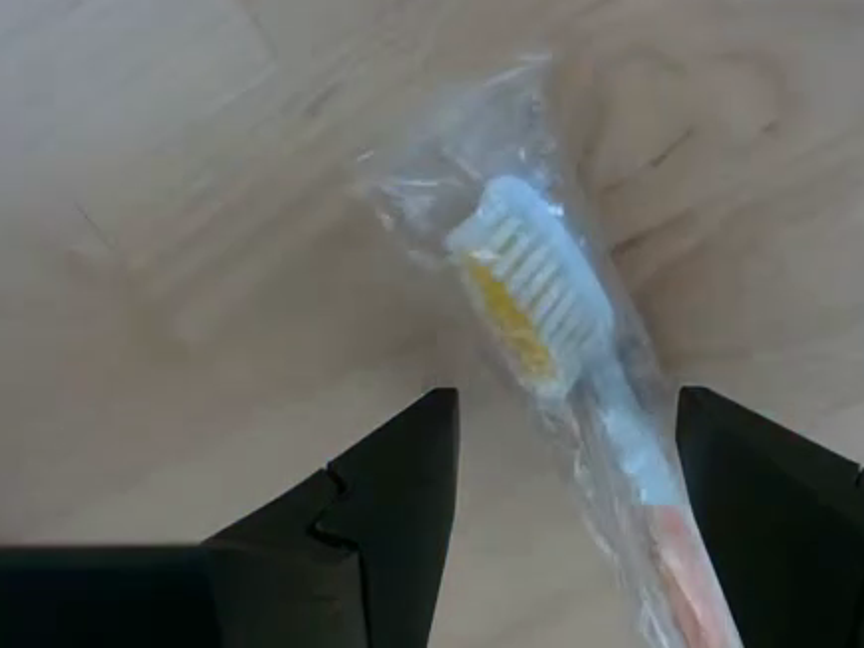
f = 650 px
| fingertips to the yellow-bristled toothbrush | 2 centimetres |
